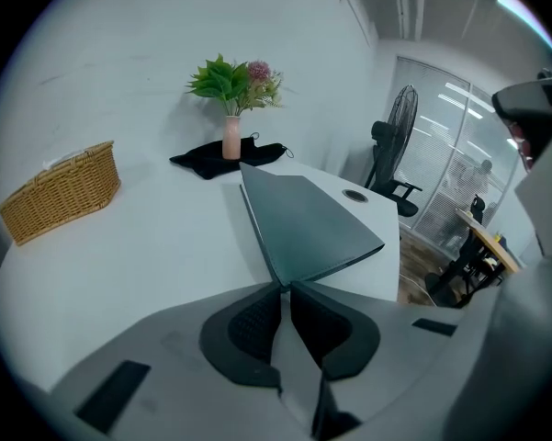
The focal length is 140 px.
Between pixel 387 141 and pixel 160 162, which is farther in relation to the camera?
pixel 387 141

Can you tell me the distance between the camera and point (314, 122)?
810mm

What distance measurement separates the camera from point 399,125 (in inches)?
25.91

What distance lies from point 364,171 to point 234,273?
2.320 meters

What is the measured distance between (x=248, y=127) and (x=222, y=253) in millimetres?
562

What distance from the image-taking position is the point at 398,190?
152.1 centimetres

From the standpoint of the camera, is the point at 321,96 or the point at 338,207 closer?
the point at 338,207

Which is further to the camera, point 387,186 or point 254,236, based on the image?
point 387,186

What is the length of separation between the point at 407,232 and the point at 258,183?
242.3cm

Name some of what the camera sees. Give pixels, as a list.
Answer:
- notebook [305, 222]
- black cloth [209, 158]

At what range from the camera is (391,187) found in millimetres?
1154

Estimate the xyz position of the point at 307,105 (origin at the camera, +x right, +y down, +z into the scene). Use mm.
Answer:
(178, -689, 668)

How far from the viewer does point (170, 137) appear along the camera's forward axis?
0.325 meters

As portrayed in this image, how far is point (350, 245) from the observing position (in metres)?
0.149

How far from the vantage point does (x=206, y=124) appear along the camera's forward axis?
15.15 inches

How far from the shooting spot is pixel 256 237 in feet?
0.533

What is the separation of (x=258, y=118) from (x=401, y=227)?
2.344 metres

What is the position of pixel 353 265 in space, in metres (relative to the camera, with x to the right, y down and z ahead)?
(0.089, 0.053, 0.145)
